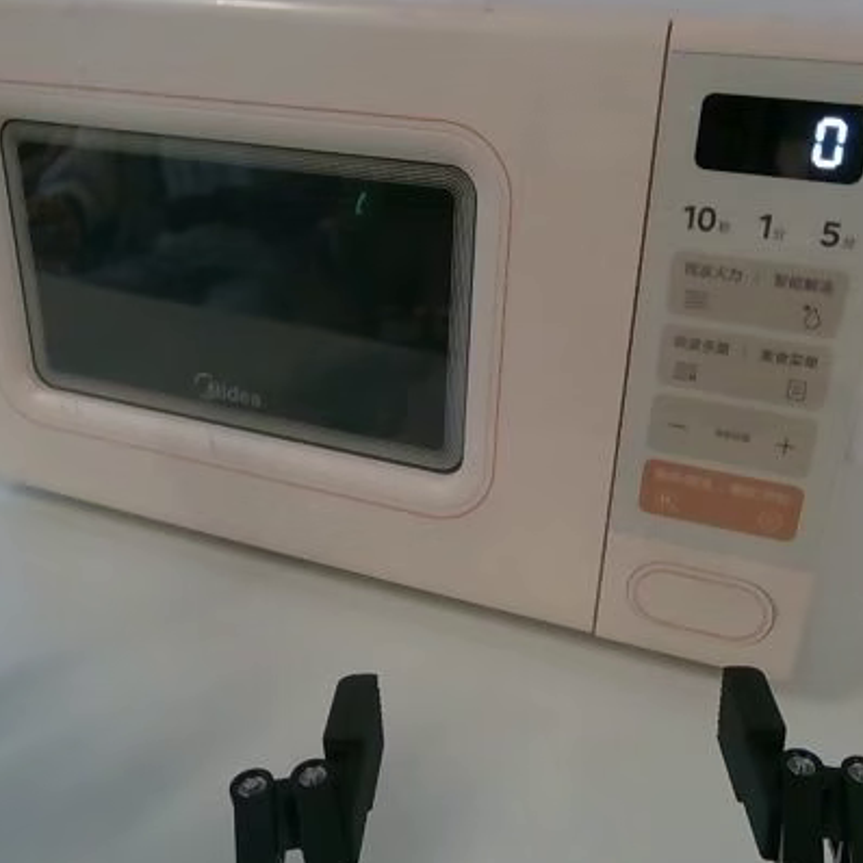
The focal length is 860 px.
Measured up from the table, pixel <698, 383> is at 132 mm.
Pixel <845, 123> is 225 mm above the table.
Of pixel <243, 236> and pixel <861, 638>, pixel <243, 236> is higher.
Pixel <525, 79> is 228 mm above the table.
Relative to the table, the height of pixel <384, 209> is 177 mm.
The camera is 238 mm above the table.
